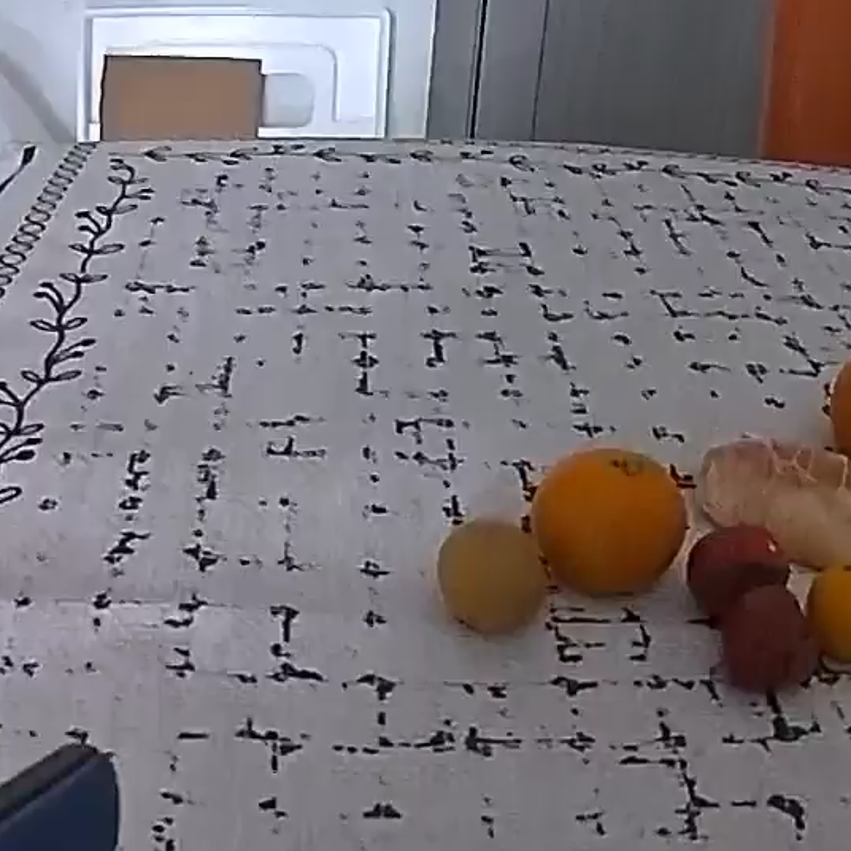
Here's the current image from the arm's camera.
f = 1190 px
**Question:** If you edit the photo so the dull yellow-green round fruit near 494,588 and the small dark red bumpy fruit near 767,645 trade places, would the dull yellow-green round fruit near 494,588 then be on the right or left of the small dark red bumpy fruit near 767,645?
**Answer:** right

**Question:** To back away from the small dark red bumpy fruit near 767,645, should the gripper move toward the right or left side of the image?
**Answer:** left

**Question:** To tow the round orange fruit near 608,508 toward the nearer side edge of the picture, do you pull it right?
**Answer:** yes

